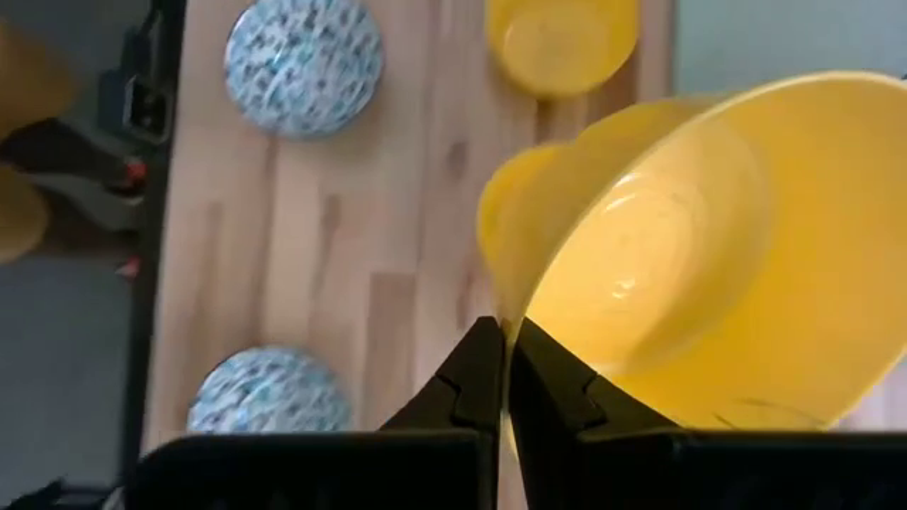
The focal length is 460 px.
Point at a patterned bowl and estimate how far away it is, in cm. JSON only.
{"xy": [303, 58], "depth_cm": 39.5}
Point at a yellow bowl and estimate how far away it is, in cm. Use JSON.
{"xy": [695, 234], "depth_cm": 14.6}
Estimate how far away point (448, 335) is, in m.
0.39
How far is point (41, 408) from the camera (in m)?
1.24
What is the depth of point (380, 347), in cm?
39.5
